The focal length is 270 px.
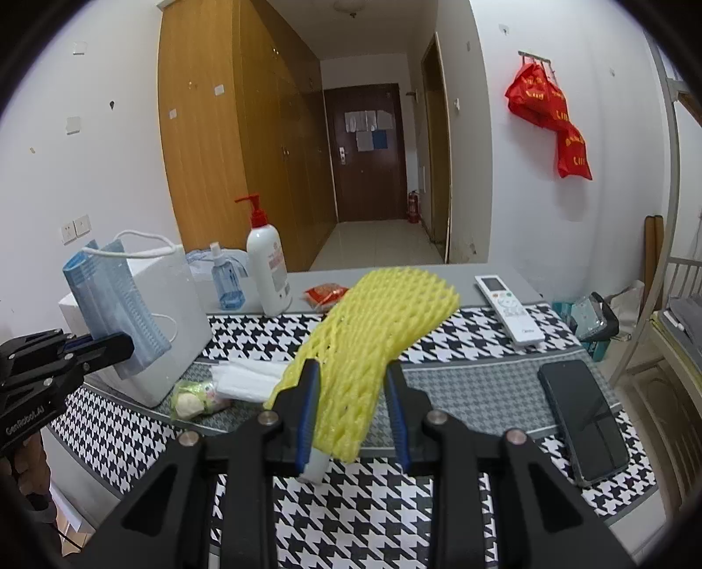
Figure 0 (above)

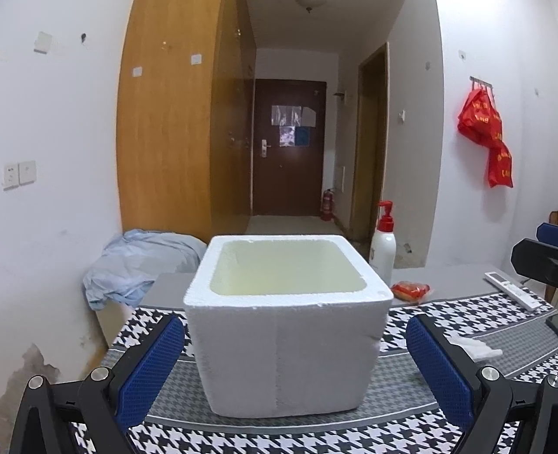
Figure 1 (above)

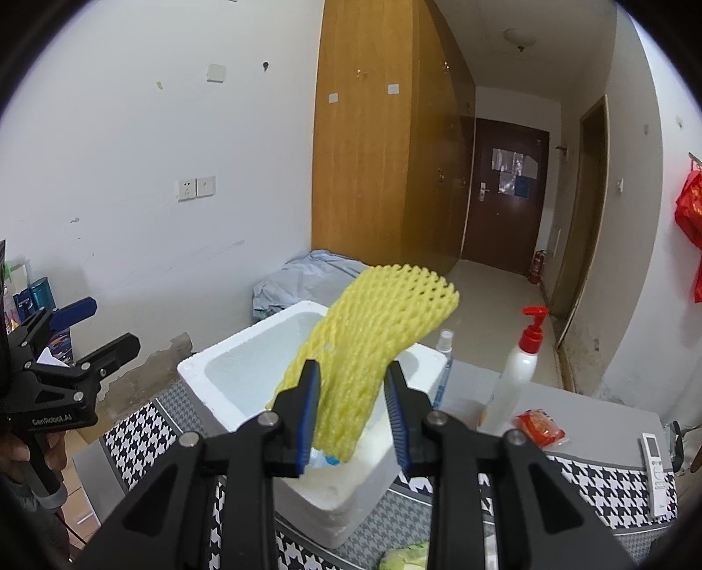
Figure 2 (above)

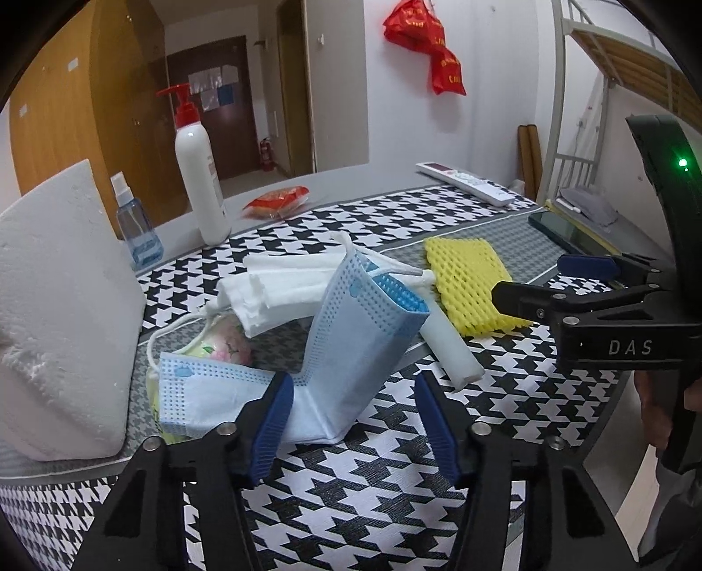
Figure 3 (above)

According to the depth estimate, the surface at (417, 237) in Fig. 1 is 61.2 inches from the camera.
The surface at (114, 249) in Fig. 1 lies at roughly 49.9 inches from the camera.
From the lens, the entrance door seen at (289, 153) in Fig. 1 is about 150.2 inches away.
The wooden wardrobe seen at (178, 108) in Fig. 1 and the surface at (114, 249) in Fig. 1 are 32.6 inches apart.
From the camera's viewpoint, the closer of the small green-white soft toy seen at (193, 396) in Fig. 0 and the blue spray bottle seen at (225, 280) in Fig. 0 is the small green-white soft toy.
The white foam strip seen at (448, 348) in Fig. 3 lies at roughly 6.3 inches from the camera.
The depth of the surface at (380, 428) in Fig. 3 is 5.3 inches.
